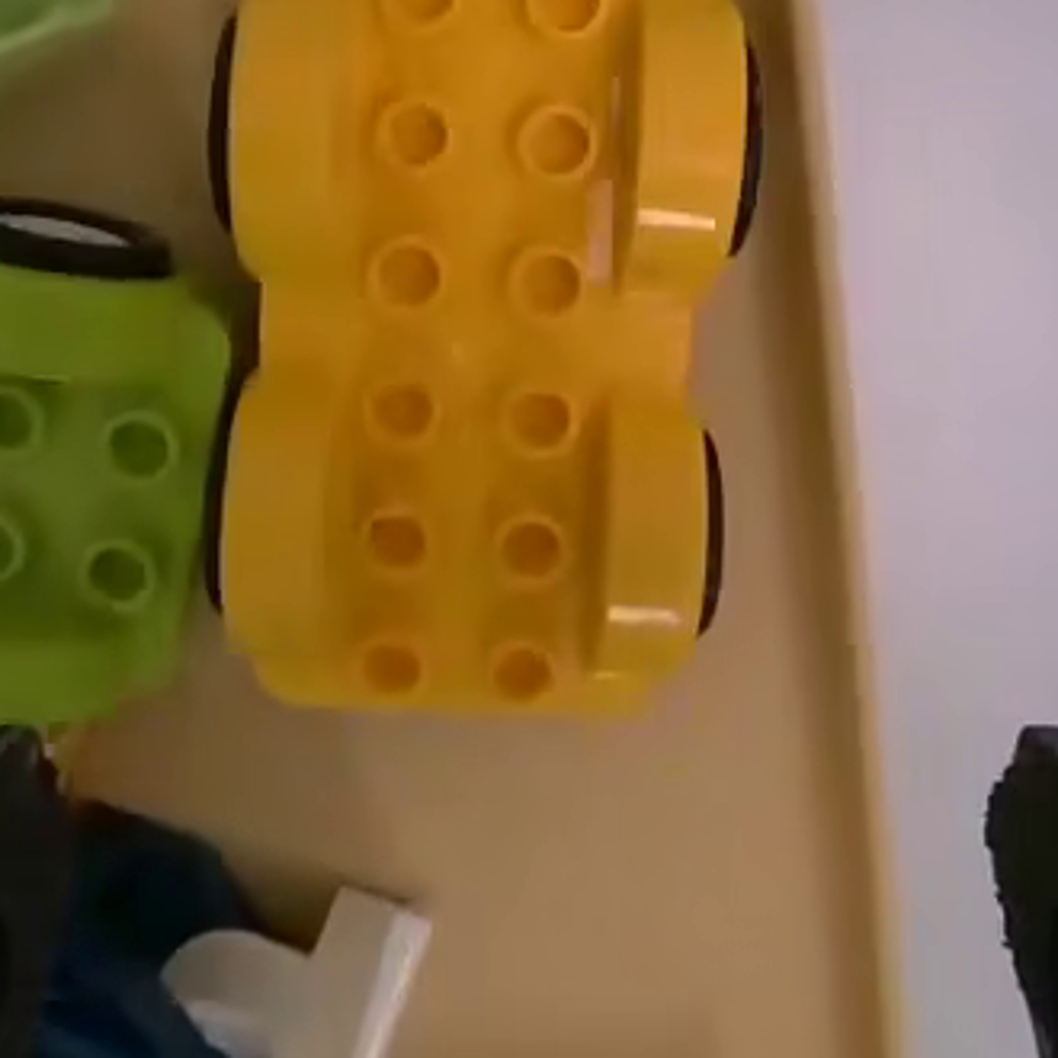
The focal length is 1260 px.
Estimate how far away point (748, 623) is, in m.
0.18
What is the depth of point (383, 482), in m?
0.15
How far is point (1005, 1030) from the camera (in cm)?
19.7
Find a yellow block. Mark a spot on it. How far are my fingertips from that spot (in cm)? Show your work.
Where the fingertips would meet: pixel (518, 799), depth ~ 9.5 cm
Yellow block: pixel (488, 123), depth ~ 14.3 cm
Forward = object depth - fingertip depth = 14.3 - 9.5 = 4.8 cm
Right of the fingertips ~ -0.3 cm
Down from the fingertips ~ -6.0 cm
Distance = sqrt(forward**2 + right**2 + down**2) = sqrt(4.8**2 + (-0.3)**2 + (-6.0)**2) = 7.7 cm
